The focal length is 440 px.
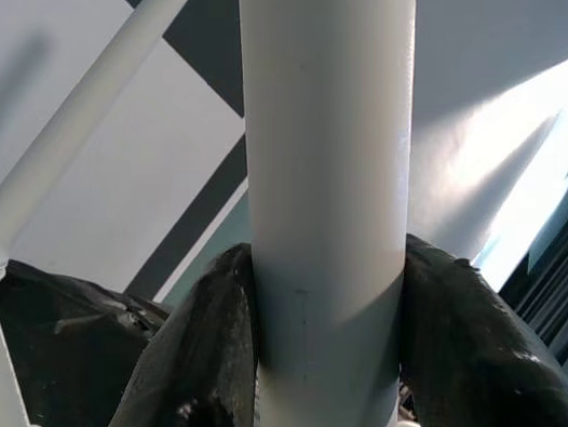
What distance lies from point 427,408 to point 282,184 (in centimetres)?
4.5

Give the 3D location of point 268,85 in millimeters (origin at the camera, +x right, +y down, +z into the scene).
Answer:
(-3, -22, 74)

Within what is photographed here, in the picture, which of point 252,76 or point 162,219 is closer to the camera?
point 252,76

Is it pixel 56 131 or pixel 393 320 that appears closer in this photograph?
pixel 393 320

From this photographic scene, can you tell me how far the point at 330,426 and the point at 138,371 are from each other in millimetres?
39

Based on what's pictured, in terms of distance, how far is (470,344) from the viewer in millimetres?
62

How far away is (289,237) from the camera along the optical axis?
0.078 meters

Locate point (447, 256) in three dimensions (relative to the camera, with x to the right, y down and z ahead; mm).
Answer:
(30, 8, 81)

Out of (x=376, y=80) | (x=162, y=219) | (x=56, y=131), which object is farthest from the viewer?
(x=162, y=219)

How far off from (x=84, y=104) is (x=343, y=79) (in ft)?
1.097

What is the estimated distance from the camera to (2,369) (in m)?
0.280

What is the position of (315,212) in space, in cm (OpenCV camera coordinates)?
(0.6, 0.0, 7.5)

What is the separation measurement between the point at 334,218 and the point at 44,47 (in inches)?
17.94

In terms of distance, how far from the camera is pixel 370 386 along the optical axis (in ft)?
0.266

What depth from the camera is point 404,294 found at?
0.274 feet

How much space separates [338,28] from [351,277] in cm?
4.1

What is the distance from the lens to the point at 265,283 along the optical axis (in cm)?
8.3

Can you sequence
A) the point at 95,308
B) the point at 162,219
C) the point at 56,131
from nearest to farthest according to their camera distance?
the point at 56,131 < the point at 95,308 < the point at 162,219

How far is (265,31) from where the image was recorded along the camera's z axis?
7.2 centimetres

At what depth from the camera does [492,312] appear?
0.218 feet

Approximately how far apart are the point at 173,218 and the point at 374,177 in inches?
25.58

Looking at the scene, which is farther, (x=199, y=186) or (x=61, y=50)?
(x=199, y=186)

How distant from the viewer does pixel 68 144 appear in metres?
0.350
